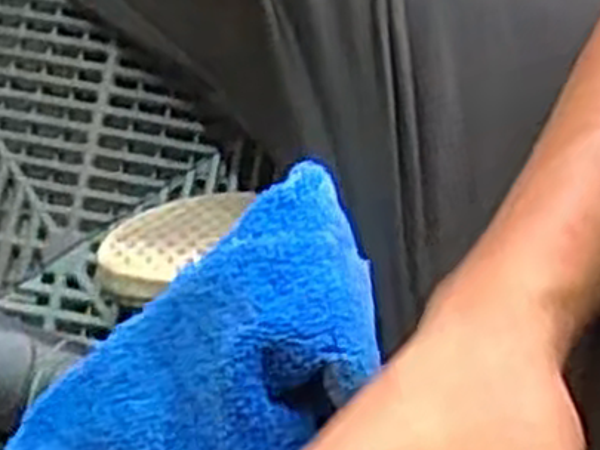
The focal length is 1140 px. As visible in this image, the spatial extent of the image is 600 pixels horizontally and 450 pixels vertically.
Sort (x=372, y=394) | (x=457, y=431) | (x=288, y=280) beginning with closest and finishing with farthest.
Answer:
1. (x=457, y=431)
2. (x=372, y=394)
3. (x=288, y=280)

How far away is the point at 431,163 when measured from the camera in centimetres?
53.1

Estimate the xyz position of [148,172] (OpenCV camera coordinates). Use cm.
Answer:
(-8.9, -3.1, 66.8)

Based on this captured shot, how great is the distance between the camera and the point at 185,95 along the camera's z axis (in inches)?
26.64

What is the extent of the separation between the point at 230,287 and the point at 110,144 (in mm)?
233

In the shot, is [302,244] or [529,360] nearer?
[529,360]

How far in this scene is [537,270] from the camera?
1.151 ft

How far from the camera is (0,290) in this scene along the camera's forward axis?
658 mm

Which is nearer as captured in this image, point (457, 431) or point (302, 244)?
point (457, 431)

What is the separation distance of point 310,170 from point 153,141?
0.193 metres

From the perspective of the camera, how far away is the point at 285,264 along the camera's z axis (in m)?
0.464

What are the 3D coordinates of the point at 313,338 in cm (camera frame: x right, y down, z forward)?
(0.5, 4.5, 45.4)

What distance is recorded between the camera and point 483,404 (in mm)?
313

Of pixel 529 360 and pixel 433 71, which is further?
pixel 433 71

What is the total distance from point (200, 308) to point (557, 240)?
17.5cm

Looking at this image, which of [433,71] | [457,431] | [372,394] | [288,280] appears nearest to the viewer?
[457,431]

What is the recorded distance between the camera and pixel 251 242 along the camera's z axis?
1.548ft

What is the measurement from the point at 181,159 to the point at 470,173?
0.203m

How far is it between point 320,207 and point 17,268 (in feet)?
0.812

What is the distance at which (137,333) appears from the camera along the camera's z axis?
1.684ft

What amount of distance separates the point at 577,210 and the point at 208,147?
13.39 inches

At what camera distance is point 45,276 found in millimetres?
659

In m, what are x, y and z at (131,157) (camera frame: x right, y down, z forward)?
(-0.100, -0.040, 0.669)
